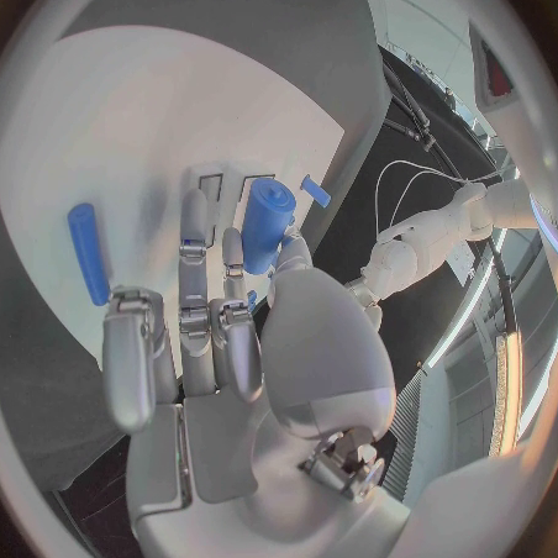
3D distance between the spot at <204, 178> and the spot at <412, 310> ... 115.7 centimetres.
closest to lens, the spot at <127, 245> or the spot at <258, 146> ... The spot at <127, 245>.
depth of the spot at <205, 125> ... 7.8 centimetres.
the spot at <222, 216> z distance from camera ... 12.5 centimetres.
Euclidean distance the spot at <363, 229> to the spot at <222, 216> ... 68.7 centimetres.
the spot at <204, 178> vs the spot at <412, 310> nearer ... The spot at <204, 178>.
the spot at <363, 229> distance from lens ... 65.9 centimetres.
